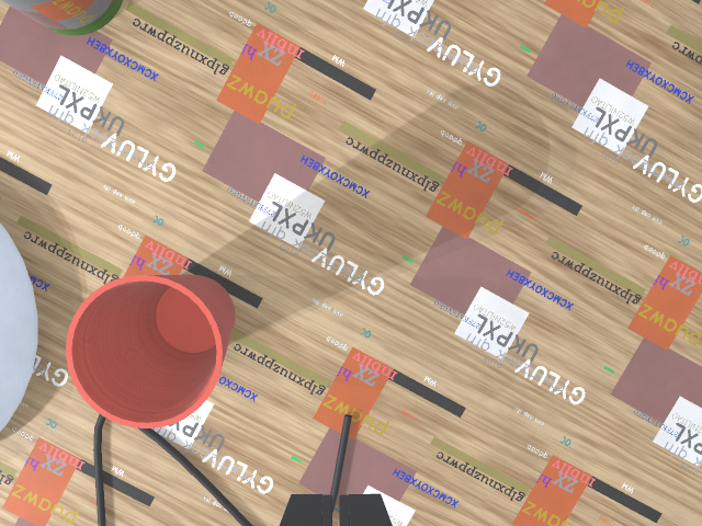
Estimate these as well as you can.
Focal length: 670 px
1. From where this photo was taken, how far away is the cup @ (149,346) in inches?
16.6
2. What depth does the camera see point (626,88) at in inches?
17.2
3. What is the distance between the cup @ (149,346) and point (206,49), measured point to point in inches?
7.6
4. Estimate how far from the lens point (682,372) is. Use inches.
17.9
5. If I'm looking through this camera, how far away is point (589,46) in inches?
17.1
